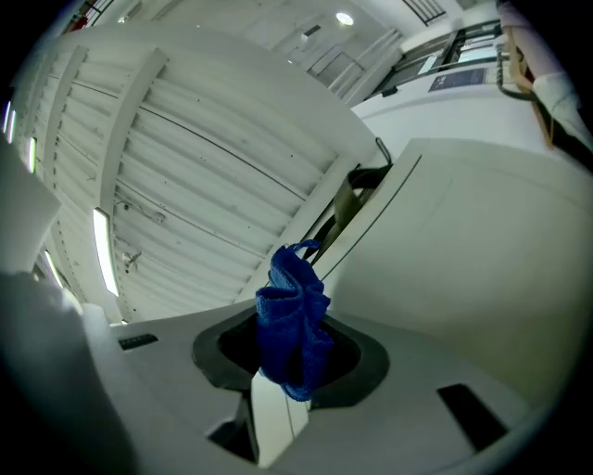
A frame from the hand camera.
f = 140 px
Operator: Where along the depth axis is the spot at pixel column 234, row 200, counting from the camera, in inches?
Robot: 45.1 inches, roughly.
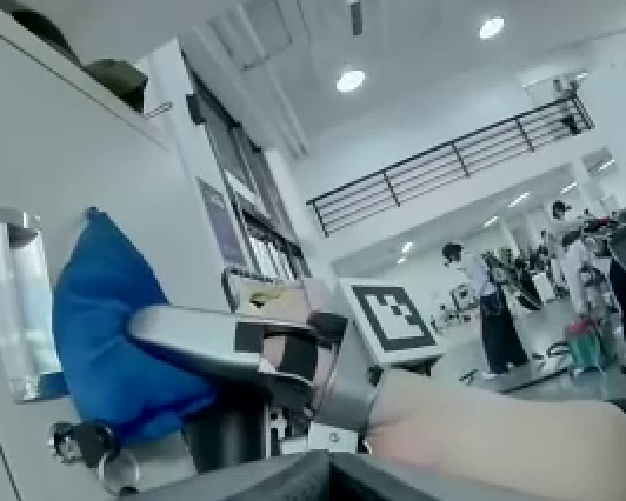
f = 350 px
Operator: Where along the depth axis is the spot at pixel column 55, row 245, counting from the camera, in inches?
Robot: 7.7 inches, roughly.
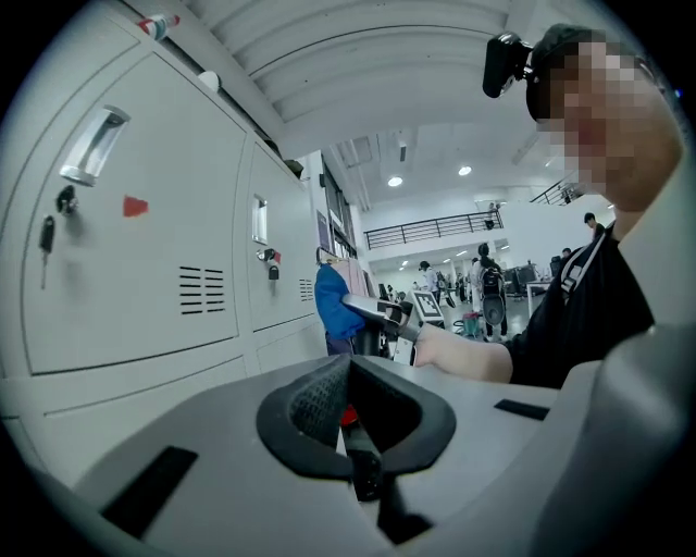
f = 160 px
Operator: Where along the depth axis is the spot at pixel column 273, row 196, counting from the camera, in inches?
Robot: 14.3 inches, roughly.
